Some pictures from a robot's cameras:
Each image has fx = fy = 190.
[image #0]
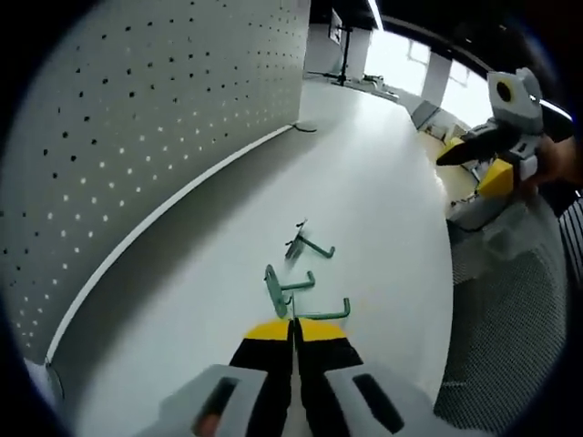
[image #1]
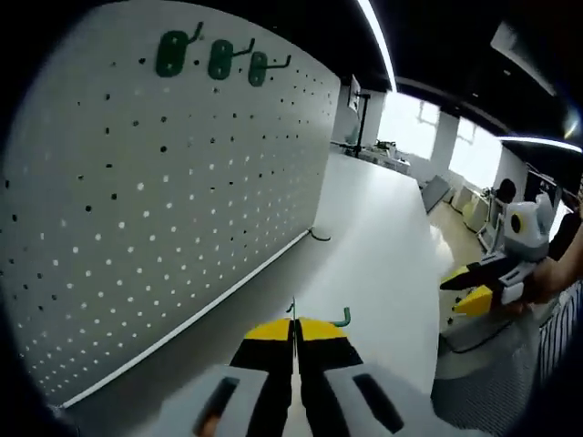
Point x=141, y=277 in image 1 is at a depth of 14.3 cm.
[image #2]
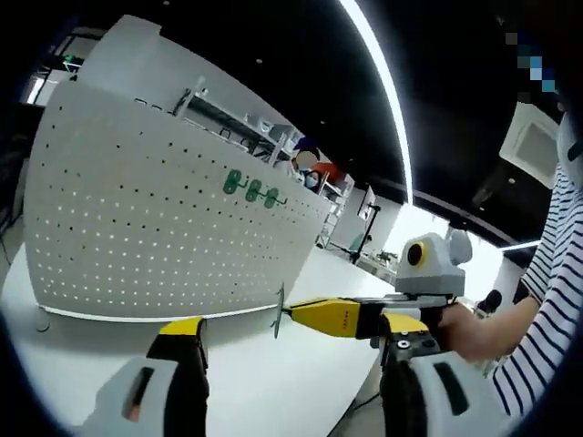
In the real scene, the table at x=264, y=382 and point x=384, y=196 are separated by 594.2 cm, point to point.
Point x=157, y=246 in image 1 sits 15.2 cm from the camera.
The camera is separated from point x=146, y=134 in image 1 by 10.4 cm.
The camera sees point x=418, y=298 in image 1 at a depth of 31.7 cm.
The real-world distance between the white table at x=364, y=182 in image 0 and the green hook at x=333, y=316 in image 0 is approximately 21.4 cm.
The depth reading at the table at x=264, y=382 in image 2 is 27.6 cm.
